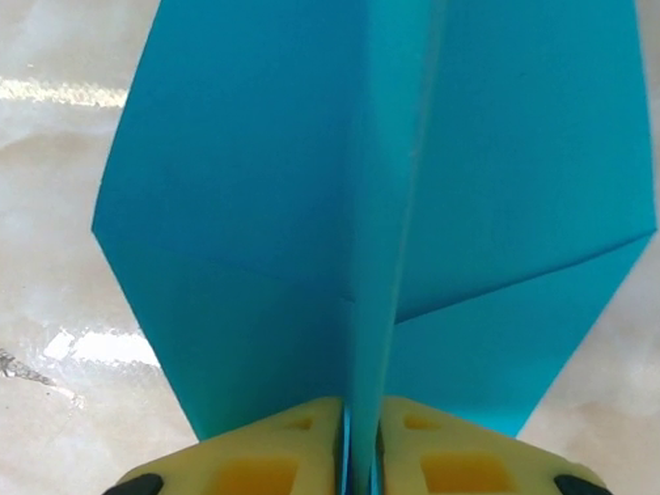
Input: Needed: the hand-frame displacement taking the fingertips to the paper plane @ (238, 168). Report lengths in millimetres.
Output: left: 23, up: 40 and forward: 22
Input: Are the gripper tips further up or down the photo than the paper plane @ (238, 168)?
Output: down
